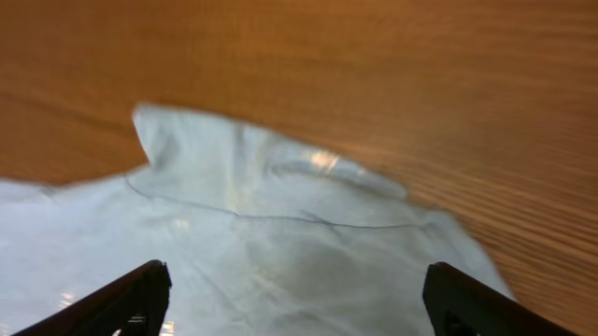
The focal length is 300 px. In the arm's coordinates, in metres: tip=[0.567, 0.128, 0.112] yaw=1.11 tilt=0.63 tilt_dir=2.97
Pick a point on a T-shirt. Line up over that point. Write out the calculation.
T-shirt: at (293, 242)
Spot straight below the gripper: (329, 248)
Error right in the picture ≈ -0.024 m
Error up in the picture ≈ 0.003 m
Picture right, in the arm's axes = (cos(yaw), sin(yaw)) = (cos(1.11), sin(1.11)) = (0.445, 0.896)
Picture up, in the arm's axes = (-sin(yaw), cos(yaw)) = (-0.896, 0.445)
Move = error right × picture right + error up × picture up = -0.024 × (0.445, 0.896) + 0.003 × (-0.896, 0.445) = (-0.013, -0.020) m
New position = tip + move = (0.567, 0.128) + (-0.013, -0.020) = (0.554, 0.108) m
Length of the move = √((-0.013)² + (-0.020)²) = 0.024 m
Already lined up (within 0.02 m)? 0.024 ≥ 0.02, so no
